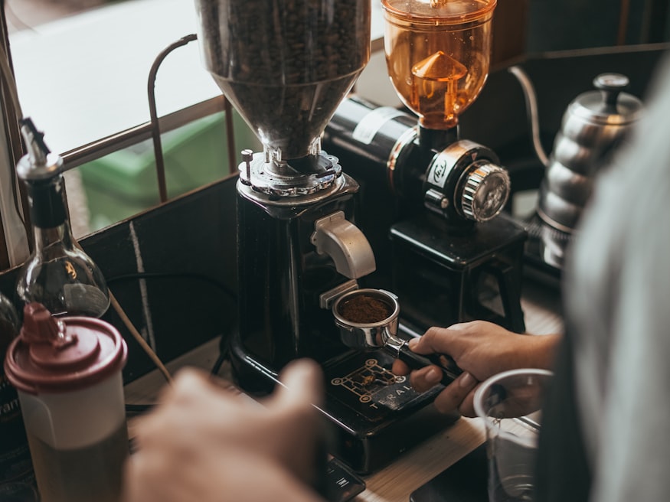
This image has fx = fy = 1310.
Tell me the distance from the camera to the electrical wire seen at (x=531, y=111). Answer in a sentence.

Along the camera's viewing axis, the electrical wire seen at (x=531, y=111) is 1.84 m out.

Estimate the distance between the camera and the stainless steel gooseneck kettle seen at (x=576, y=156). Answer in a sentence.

From the lens, the stainless steel gooseneck kettle seen at (x=576, y=156) is about 1.63 m away.

